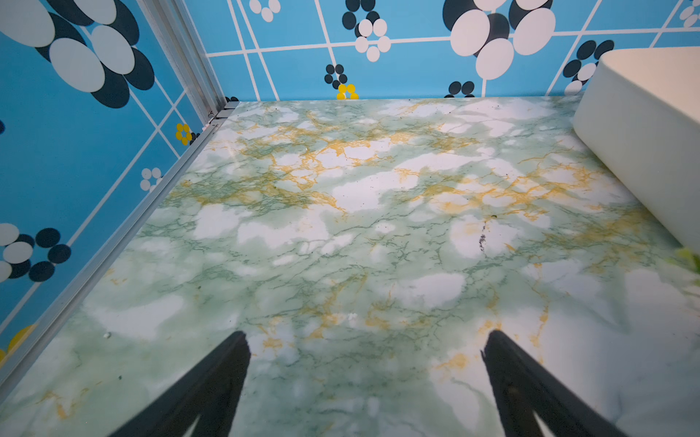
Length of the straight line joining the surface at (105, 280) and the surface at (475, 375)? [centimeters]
about 28.4 cm
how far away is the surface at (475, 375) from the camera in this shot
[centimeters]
about 14.8 cm
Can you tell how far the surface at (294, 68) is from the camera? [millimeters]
about 395 mm
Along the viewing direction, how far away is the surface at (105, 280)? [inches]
about 7.8 in
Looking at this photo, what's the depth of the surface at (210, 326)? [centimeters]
about 17.2 cm
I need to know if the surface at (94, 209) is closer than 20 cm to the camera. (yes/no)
no
